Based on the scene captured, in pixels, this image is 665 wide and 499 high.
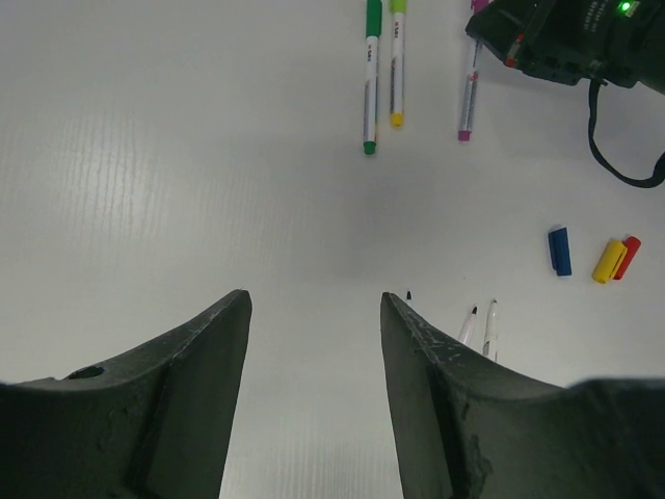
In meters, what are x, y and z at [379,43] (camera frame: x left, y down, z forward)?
(-0.041, -0.176, 0.340)

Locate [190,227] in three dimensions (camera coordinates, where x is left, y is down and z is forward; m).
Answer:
(0.100, -0.018, 0.289)

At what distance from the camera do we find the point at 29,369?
256 millimetres

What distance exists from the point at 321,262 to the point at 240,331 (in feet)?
0.558

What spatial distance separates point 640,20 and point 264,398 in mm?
307

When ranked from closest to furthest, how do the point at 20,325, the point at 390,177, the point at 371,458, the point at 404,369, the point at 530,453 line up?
1. the point at 530,453
2. the point at 404,369
3. the point at 20,325
4. the point at 371,458
5. the point at 390,177

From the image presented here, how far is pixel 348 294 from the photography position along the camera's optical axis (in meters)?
0.306

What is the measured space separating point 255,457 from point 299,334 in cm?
8.9

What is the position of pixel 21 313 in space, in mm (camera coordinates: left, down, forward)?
(200, 39, 259)

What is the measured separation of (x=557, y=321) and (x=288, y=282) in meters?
0.230

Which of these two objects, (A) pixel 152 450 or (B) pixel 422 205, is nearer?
(A) pixel 152 450

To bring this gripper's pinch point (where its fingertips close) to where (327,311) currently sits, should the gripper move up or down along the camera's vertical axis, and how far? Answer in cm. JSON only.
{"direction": "down", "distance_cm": 2.5}

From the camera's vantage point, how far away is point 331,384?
29.4 centimetres

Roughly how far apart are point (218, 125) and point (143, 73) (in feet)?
0.215

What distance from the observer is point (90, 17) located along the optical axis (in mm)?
294

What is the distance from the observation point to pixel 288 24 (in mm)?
326

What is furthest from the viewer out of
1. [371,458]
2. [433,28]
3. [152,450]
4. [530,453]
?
[433,28]

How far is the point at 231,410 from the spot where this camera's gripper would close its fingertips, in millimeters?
50

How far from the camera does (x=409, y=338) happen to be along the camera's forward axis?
98 millimetres

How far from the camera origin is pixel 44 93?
281mm

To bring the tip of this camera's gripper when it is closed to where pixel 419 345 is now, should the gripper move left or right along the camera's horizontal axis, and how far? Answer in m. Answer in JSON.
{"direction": "right", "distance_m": 0.019}

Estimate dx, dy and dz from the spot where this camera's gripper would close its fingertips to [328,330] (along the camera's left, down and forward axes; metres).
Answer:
(0.003, 0.038, 0.150)

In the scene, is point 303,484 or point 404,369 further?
point 303,484

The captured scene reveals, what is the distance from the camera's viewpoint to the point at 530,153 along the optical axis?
0.358m

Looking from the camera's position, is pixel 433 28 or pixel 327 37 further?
pixel 433 28

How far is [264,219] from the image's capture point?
30.0 cm

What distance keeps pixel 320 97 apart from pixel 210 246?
5.76 inches
